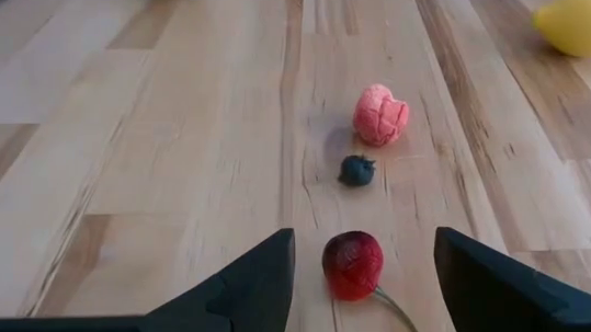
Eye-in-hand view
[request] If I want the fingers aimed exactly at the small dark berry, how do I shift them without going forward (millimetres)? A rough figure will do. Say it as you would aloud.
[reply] Left one millimetre and up four millimetres.
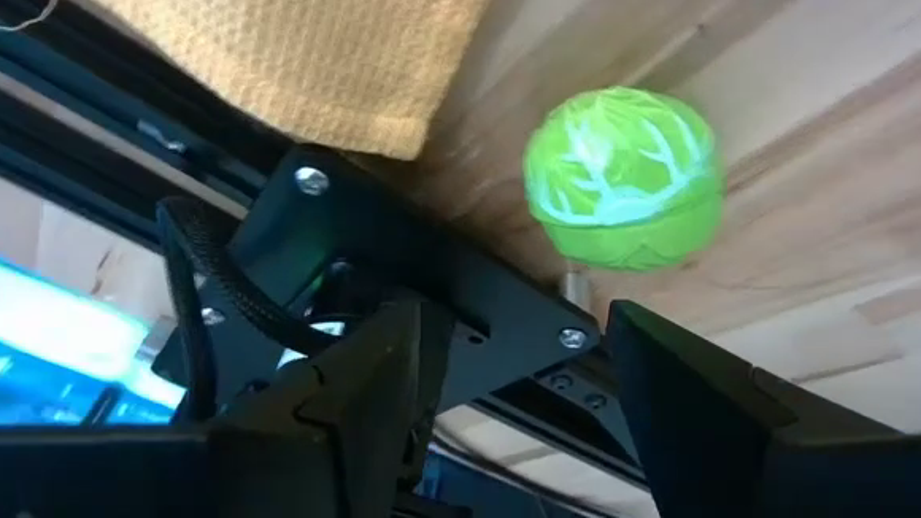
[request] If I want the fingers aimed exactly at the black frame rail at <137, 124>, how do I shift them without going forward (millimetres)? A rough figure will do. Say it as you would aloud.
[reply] Left one hundred twelve millimetres and up thirty-five millimetres.
